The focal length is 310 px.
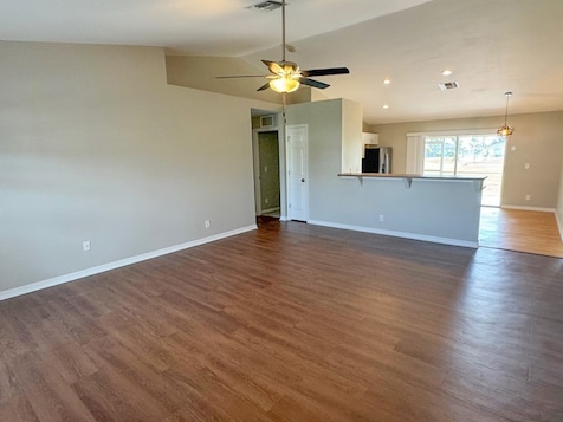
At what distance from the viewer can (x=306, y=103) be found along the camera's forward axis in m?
6.43

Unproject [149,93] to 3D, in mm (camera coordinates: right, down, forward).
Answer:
(-1872, -1681, 4561)

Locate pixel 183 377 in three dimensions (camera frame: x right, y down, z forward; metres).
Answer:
(-0.67, 1.17, 2.22)

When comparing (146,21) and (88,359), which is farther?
(146,21)

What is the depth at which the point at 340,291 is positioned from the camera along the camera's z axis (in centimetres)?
343

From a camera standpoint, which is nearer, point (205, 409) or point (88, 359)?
point (205, 409)

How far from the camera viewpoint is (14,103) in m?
3.53

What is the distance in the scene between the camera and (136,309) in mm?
3258

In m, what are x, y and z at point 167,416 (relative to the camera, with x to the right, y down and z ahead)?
(-0.67, 1.23, 1.90)

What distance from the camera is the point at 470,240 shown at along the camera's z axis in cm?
475

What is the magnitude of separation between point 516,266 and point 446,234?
3.82 ft

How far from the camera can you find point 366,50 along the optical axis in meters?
4.83

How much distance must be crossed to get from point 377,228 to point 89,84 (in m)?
4.98

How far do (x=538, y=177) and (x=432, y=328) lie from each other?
7276 mm

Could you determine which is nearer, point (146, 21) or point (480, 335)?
point (480, 335)

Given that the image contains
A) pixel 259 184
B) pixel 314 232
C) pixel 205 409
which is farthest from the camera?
pixel 259 184

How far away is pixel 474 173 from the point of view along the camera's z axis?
337 inches

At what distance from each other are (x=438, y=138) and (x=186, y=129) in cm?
739

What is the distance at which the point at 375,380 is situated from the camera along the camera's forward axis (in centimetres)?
207

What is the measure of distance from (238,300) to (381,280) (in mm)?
1691

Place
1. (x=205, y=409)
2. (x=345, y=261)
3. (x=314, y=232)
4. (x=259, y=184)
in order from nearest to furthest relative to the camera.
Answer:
(x=205, y=409) → (x=345, y=261) → (x=314, y=232) → (x=259, y=184)

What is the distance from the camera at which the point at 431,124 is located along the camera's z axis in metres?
8.83

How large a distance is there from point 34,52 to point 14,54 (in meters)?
0.19
